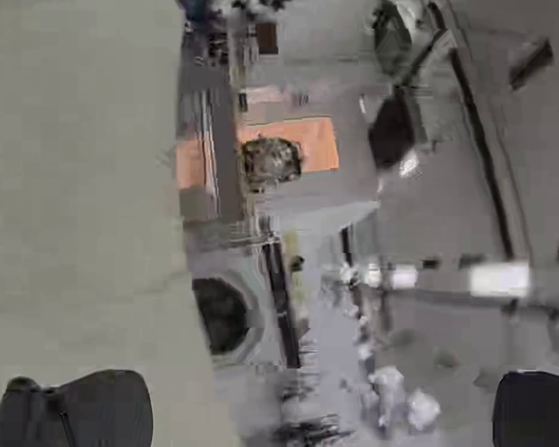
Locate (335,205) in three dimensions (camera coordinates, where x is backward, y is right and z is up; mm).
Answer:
(-6542, 1109, 361)

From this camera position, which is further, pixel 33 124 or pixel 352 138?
pixel 352 138

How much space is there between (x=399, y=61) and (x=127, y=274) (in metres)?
6.53

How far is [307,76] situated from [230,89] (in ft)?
16.75

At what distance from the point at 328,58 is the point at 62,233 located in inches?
263.03

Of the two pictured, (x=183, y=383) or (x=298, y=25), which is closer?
(x=183, y=383)

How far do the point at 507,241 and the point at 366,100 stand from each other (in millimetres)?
4453

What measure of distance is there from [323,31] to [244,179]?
5.52 metres

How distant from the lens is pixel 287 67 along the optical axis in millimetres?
5951

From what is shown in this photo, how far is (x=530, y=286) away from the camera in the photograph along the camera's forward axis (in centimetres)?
293.7

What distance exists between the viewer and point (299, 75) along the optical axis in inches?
234.68

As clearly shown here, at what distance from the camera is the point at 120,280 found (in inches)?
17.77

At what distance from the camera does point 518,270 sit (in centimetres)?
309.3

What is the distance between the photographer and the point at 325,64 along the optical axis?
236.49 inches

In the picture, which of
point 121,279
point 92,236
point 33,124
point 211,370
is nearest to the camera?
point 33,124

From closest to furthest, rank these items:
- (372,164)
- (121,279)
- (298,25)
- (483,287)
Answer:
(121,279), (483,287), (298,25), (372,164)

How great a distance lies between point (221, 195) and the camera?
1.48m

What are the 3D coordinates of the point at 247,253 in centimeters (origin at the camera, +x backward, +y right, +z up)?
(-143.1, -14.1, -13.1)

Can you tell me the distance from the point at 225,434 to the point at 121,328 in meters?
0.62

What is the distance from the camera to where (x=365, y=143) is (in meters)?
6.66

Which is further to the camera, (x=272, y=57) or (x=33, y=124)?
(x=272, y=57)

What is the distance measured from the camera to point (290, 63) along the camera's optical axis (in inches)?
234.56

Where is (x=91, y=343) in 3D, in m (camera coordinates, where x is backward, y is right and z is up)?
(-0.335, -0.221, -0.138)
